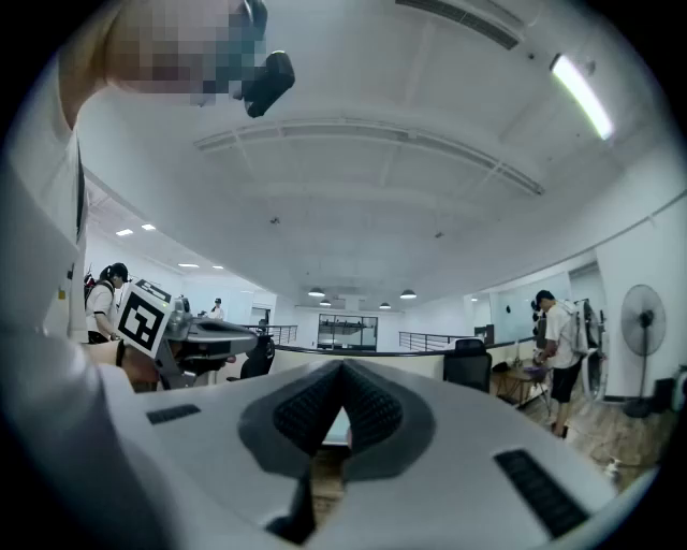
> What's the camera depth reading for the point at (323, 153)?
1. 1.3 m 2. 2.1 m 3. 0.8 m
2.
> How far is the point at (471, 150) from me, looking through this camera?
1. 0.5 m 2. 0.9 m 3. 0.3 m 4. 1.5 m
4.
> 5 m — is the point at (391, 198) closer than that to the camera?
1. No 2. Yes
2.
> Seen from the camera, which is farther off, the point at (304, 186) or the point at (256, 303)?
1. the point at (256, 303) 2. the point at (304, 186)
1.
> Looking at this photo, is the point at (235, 167) farther from the camera than the point at (286, 218)?
1. Yes 2. No
2.
> Compute the norm of the vector from the point at (256, 303) to the point at (235, 167).
1. 17.2 m 2. 9.5 m 3. 5.3 m 4. 31.1 m
3.
> I'm wondering how far the point at (391, 198) is from the point at (323, 153).
1. 1.5 m 2. 1.0 m
1.
